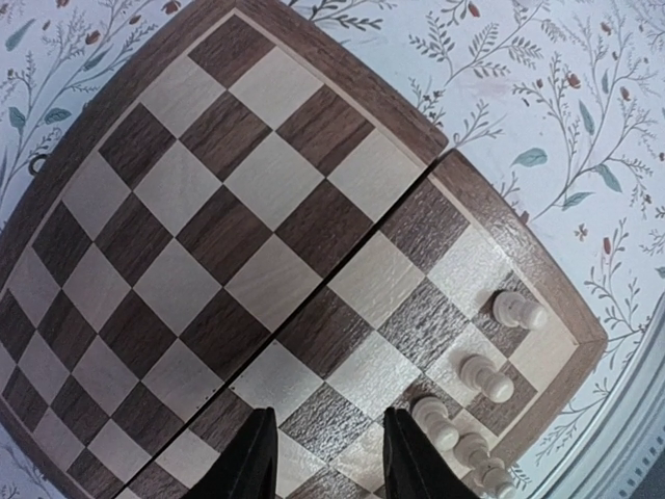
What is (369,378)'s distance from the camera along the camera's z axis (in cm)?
14.2

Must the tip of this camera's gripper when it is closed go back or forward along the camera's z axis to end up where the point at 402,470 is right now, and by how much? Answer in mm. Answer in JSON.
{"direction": "back", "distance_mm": 21}

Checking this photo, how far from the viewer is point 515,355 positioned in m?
0.146

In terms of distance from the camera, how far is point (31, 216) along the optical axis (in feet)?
0.444

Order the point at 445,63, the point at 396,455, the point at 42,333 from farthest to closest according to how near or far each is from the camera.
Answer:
the point at 445,63
the point at 42,333
the point at 396,455

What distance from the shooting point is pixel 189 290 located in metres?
0.139

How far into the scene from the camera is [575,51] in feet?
0.581

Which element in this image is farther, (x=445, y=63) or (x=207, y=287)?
(x=445, y=63)

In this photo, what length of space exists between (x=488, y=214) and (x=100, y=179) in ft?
0.579

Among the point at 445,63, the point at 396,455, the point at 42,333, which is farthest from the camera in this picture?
the point at 445,63

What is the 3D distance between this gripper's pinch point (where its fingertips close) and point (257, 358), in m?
0.055

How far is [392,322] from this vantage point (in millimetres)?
143

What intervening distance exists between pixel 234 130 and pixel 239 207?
3.3 centimetres

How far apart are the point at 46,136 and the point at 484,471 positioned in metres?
0.288

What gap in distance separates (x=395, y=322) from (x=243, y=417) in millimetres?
78

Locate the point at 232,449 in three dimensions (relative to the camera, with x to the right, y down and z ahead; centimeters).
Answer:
(-2.2, 4.6, 6.9)

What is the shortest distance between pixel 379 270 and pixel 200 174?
85 millimetres

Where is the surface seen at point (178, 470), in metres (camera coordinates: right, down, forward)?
(-0.073, 0.109, 0.137)

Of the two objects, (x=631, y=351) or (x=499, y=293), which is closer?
(x=499, y=293)

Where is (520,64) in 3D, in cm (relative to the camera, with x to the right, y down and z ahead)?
(11.5, -10.8, 17.4)

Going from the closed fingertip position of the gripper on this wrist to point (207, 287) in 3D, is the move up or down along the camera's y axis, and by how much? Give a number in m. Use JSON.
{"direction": "up", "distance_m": 0.034}

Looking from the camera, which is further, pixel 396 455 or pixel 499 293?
pixel 499 293

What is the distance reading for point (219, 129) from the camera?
14.0cm

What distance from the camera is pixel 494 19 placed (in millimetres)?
174

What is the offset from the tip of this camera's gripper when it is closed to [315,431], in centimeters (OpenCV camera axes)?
(-0.7, 3.0, 4.7)

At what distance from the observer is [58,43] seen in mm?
160

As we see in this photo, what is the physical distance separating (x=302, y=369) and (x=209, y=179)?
0.088 m
